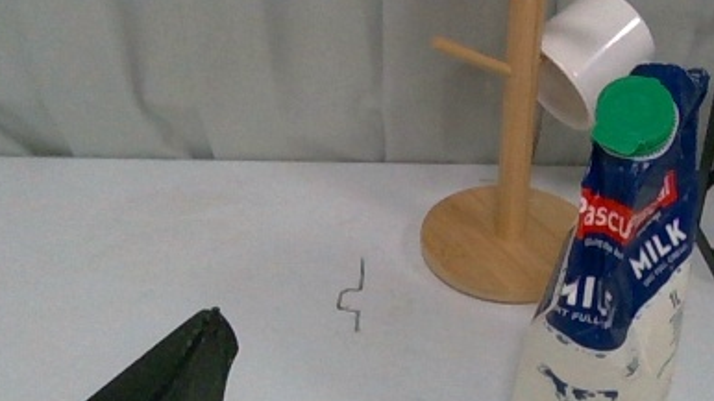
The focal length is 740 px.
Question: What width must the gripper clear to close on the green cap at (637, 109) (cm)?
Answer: 3.0 centimetres

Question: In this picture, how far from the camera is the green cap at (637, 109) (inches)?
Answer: 11.1 inches

